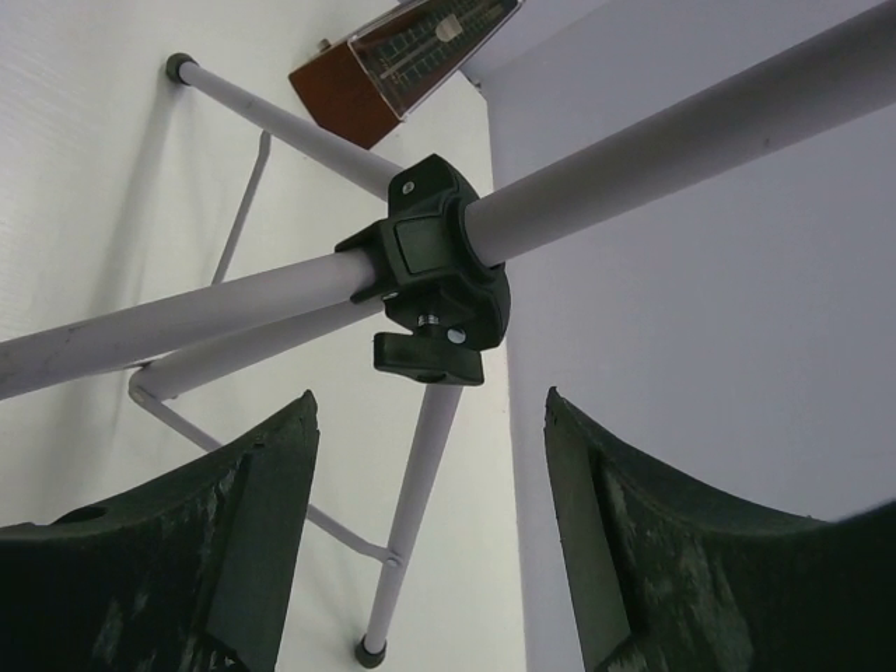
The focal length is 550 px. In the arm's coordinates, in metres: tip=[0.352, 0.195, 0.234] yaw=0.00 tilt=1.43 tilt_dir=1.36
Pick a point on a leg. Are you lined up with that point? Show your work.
Leg: pixel (440, 399)
Spot straight below the gripper: (65, 496)
Gap right in the picture ≈ 0.047 m
Gap up in the picture ≈ 0.024 m
Picture right, in the arm's axes = (cos(yaw), sin(yaw)) = (cos(0.00), sin(0.00)) = (1.000, 0.000)
Picture up, in the arm's axes = (-sin(yaw), cos(yaw)) = (0.000, 1.000)
Move = gap right * picture right + gap up * picture up = 0.047 * (1.000, 0.000) + 0.024 * (0.000, 1.000) = (0.047, 0.024) m
Goal = tip + move = (0.352, 0.195) + (0.047, 0.024) = (0.399, 0.219) m
Length of the move = sqrt(0.047^2 + 0.024^2) = 0.053 m
Lined up (within 0.02 m)? 0.053 >= 0.02, so no
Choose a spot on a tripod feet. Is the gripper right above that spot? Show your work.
Tripod feet: pixel (172, 69)
Spot straight below the gripper: (65, 496)
Gap right in the picture ≈ -0.014 m (as if seen from straight overhead; perspective puts the point's pixel right of the landing spot)
Gap up in the picture ≈ 0.281 m
Picture right, in the arm's axes = (cos(yaw), sin(yaw)) = (cos(0.00), sin(0.00)) = (1.000, 0.000)
Picture up, in the arm's axes = (-sin(yaw), cos(yaw)) = (0.000, 1.000)
Move = gap right * picture right + gap up * picture up = -0.014 * (1.000, 0.000) + 0.281 * (0.000, 1.000) = (-0.014, 0.281) m
Goal = tip + move = (0.352, 0.195) + (-0.014, 0.281) = (0.338, 0.476) m
Length of the move = sqrt((-0.014)^2 + 0.281^2) = 0.281 m
Lined up (within 0.02 m)? 0.281 >= 0.02, so no
